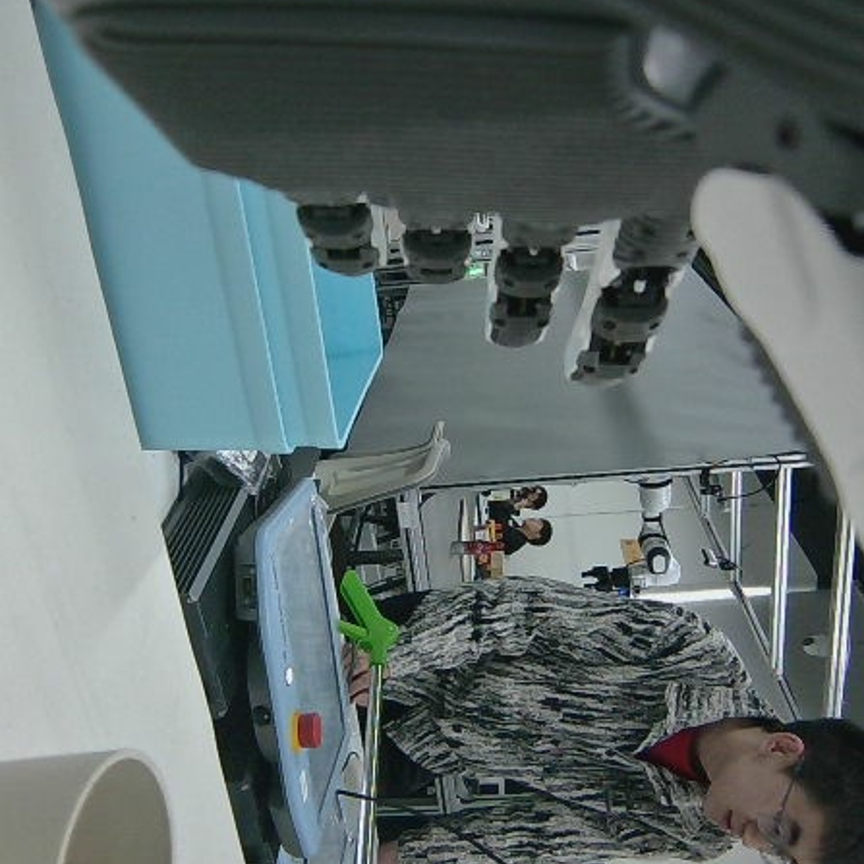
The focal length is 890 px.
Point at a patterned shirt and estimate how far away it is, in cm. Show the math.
Location: (538, 681)
Edges: (567, 585), (590, 860)
Apparent size = sqrt((590 - 567)^2 + (860 - 585)^2) = 276 px
True size: about 47.5 cm
Distance from the camera = focal length * true size / apparent size = 890 * 47.5 / 276 = 153.2 cm
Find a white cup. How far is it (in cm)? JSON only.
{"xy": [66, 826], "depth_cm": 23.4}
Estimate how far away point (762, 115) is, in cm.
7.1
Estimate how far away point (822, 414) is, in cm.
8.4
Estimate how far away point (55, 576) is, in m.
0.433
